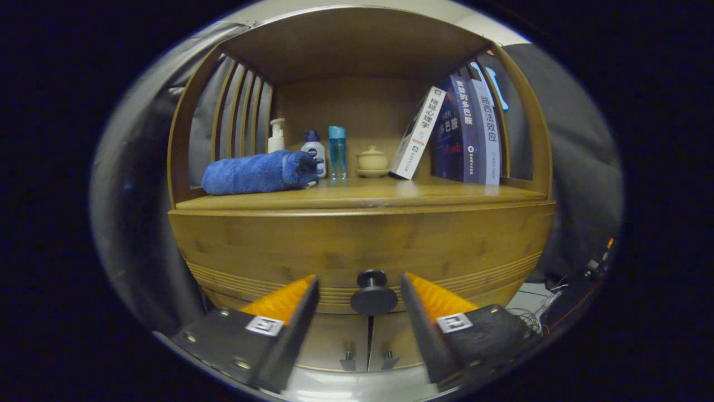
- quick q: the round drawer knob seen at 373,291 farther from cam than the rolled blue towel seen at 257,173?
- no
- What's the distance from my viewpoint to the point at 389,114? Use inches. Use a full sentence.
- Relative to the camera, the point at 389,114 sits at a depth of 18.0 inches.
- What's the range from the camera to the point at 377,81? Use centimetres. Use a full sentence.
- The range from the camera to the point at 377,81 is 42.5 centimetres.
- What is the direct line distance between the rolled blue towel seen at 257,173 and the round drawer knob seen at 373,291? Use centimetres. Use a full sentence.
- Measured point to point, the rolled blue towel seen at 257,173 and the round drawer knob seen at 373,291 are 20.3 centimetres apart.
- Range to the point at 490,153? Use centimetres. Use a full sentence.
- From the viewpoint of this photo, the point at 490,153 is 25.1 centimetres away.
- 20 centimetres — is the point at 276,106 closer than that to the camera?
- no
